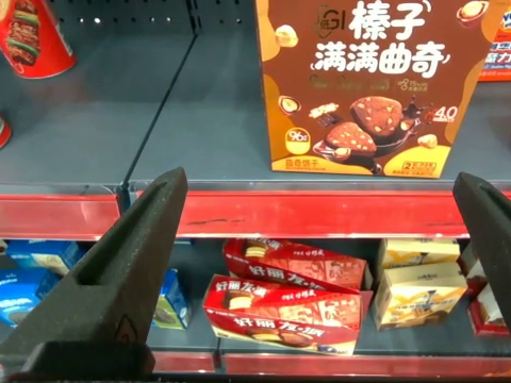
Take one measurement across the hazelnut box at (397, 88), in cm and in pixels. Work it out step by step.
True span ~ 12.9 cm
Edge pixels: (264, 88), (474, 88)
Apparent span = 474 - 264 = 210 px
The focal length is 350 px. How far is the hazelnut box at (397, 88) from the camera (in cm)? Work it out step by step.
Distance = focal length * true span / apparent span = 350 * 12.9 / 210 = 21.5 cm
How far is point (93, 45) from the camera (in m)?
0.456
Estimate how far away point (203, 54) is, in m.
0.437
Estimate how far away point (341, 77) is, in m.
0.214
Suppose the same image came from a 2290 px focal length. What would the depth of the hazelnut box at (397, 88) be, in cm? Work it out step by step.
Distance = focal length * true span / apparent span = 2290 * 12.9 / 210 = 140.7 cm
